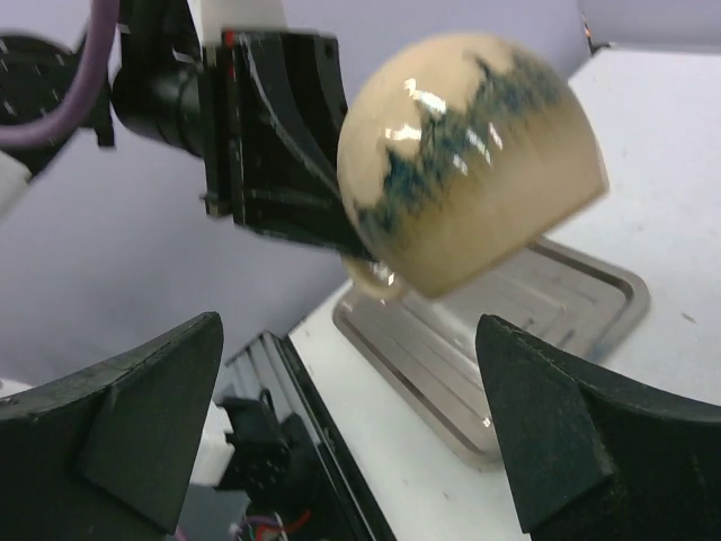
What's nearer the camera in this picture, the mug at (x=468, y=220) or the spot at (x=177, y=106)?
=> the mug at (x=468, y=220)
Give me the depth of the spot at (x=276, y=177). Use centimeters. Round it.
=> 23 centimeters
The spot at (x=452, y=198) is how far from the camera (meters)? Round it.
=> 0.15 meters
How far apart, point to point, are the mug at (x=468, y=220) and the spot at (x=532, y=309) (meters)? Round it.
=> 0.39 meters
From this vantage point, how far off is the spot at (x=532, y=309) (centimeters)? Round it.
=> 50 centimeters
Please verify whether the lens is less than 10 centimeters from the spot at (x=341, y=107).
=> nope
